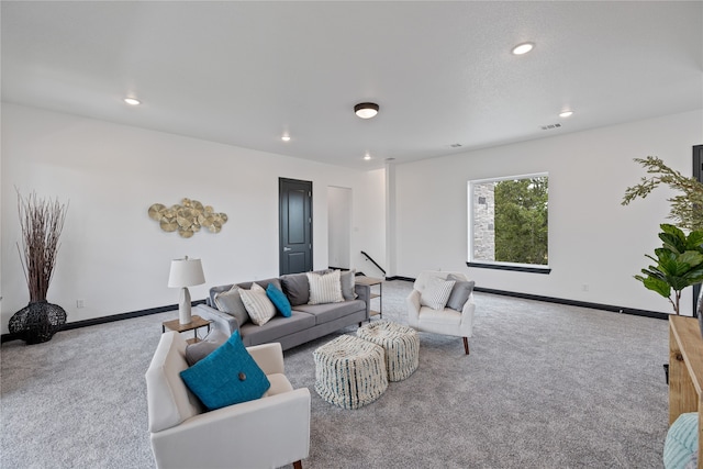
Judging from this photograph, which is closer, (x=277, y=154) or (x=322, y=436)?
(x=322, y=436)

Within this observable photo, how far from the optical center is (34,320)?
11.7 ft

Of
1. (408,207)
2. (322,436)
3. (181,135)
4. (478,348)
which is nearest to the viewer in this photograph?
(322,436)

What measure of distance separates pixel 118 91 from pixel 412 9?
10.4 feet

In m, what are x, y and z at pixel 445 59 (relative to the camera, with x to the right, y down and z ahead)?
(0.82, -1.52, 2.75)

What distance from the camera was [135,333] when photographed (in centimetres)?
395

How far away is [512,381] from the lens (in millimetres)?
2701

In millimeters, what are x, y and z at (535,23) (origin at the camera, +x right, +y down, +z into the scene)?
(1314, -1507, 2260)

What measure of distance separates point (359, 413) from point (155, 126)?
4.69 metres

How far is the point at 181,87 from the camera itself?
10.8 feet

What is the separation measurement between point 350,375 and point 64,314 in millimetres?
3764

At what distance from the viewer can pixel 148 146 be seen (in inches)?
187

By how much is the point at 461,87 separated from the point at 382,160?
3763mm

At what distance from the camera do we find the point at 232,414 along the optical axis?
1.46 meters

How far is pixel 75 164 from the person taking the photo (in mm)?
4160

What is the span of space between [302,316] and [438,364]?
4.71 ft

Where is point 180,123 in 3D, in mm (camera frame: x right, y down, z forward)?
(-2400, -1559, 4445)

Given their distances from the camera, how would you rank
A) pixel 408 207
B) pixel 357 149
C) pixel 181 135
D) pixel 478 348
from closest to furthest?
1. pixel 478 348
2. pixel 181 135
3. pixel 357 149
4. pixel 408 207

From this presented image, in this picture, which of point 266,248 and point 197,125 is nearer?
point 197,125

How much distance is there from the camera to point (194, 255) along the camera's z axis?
17.2 ft

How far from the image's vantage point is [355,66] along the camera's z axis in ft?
9.29

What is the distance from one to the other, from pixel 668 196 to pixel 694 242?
336 centimetres

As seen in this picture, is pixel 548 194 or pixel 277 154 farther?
pixel 277 154
